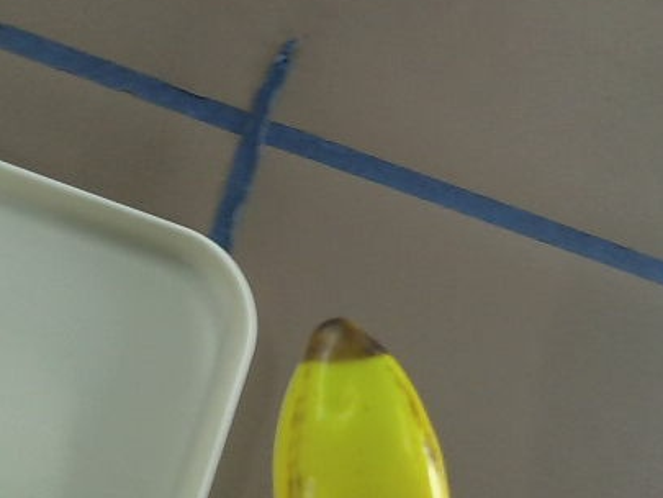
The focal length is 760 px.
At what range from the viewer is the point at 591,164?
0.316 meters

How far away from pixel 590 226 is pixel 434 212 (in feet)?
0.214

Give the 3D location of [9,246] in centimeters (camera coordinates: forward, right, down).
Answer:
(26.1, -11.1, -0.1)

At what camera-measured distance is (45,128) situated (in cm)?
27.4

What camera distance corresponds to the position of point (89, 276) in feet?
0.865

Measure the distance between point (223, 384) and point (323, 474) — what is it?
135 millimetres

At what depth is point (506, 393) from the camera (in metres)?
0.288

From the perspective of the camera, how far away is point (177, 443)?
257 millimetres

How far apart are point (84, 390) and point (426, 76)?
17.8 centimetres

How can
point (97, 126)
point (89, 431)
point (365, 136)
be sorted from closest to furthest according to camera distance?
1. point (89, 431)
2. point (97, 126)
3. point (365, 136)

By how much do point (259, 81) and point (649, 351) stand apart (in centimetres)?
18.6

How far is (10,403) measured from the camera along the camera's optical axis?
25.0cm

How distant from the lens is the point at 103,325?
0.261 meters

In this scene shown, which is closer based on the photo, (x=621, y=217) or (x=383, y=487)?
(x=383, y=487)

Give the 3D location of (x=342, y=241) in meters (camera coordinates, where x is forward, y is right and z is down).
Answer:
(0.288, 0.004, -0.003)

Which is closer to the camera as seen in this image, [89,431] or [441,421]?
[89,431]

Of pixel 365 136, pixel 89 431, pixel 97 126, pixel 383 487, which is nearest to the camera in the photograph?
pixel 383 487

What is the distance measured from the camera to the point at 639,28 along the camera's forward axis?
334mm

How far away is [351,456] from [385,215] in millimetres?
170

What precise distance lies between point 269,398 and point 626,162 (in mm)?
176

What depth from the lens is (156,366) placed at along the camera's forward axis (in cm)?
26.2

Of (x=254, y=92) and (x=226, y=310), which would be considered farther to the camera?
(x=254, y=92)

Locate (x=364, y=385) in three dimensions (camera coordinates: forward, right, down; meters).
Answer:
(0.138, 0.006, 0.025)
